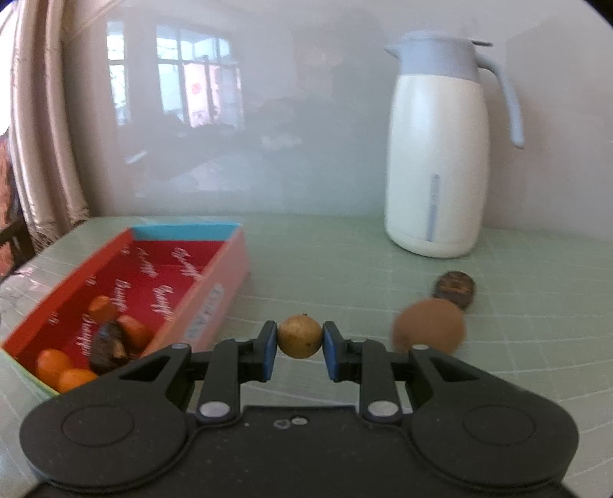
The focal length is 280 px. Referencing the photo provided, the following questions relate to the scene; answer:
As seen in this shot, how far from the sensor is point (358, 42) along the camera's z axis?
0.312 m

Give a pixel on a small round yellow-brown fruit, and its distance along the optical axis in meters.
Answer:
[300, 336], 0.120 meters

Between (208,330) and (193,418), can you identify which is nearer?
(193,418)

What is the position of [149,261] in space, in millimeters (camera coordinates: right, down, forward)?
(-202, -1, 345)

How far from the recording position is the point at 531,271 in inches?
10.46

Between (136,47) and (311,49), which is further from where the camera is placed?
(136,47)

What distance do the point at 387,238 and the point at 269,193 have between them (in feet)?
0.708

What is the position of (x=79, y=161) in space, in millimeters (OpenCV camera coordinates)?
(-584, -264, 549)

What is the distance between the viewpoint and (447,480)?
0.034 meters

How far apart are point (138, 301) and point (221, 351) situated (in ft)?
0.822

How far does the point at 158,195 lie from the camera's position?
54.3cm

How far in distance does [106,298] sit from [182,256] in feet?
0.367

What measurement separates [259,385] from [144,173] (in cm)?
53.2

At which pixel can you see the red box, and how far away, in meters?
[169, 236], 0.326 meters

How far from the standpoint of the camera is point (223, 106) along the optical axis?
41.5cm

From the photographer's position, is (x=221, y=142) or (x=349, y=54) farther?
(x=221, y=142)

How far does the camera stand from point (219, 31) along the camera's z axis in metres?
0.345

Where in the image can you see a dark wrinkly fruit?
[455, 287]

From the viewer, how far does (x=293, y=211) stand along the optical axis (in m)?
0.477

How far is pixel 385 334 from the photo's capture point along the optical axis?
0.225 metres

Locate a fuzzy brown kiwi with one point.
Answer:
(429, 331)
